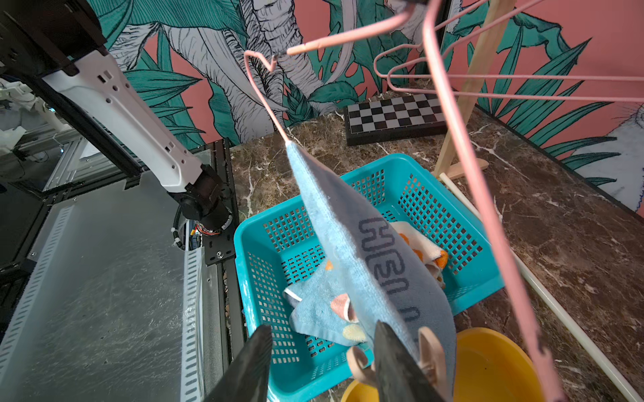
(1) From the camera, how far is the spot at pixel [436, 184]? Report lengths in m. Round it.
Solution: 0.37 m
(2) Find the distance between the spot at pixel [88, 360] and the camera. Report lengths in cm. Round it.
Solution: 40 cm
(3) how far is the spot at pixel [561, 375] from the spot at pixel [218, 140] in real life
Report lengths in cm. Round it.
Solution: 87 cm
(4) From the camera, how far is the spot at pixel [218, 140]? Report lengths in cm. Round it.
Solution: 72 cm
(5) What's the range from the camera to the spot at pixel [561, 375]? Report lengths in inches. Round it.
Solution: 11 in
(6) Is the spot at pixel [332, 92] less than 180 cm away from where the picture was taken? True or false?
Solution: true
